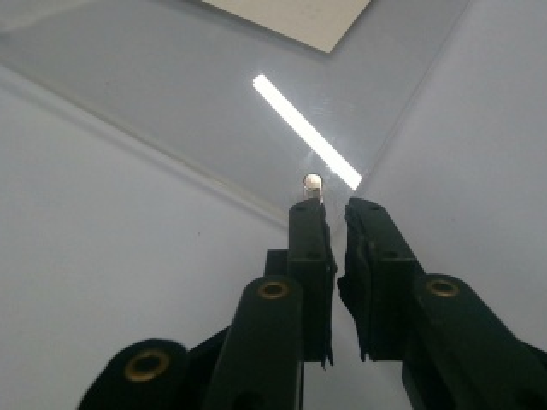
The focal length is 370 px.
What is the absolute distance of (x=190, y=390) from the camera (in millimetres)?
56

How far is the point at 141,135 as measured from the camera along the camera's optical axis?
0.597 feet

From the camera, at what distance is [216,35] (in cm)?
20.8

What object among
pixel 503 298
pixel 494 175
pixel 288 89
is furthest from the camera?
pixel 288 89

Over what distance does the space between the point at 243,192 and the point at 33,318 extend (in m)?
0.09

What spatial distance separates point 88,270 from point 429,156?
5.89 inches

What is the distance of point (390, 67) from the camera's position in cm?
18.2

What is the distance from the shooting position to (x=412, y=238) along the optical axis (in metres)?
0.14

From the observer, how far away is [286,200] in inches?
6.17

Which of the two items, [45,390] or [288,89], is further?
[288,89]

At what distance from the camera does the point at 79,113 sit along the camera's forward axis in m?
0.19

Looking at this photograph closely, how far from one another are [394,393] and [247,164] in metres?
0.11

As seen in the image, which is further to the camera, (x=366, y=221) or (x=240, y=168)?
(x=240, y=168)

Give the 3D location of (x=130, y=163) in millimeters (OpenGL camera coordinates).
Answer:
(-65, 19, -175)

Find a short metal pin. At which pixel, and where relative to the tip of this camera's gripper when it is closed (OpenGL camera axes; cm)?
[311, 181], offset (-0.1, 1.6, -4.7)

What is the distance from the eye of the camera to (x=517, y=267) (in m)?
0.13

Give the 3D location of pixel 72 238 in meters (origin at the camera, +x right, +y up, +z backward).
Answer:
(-0.083, -0.014, -0.161)
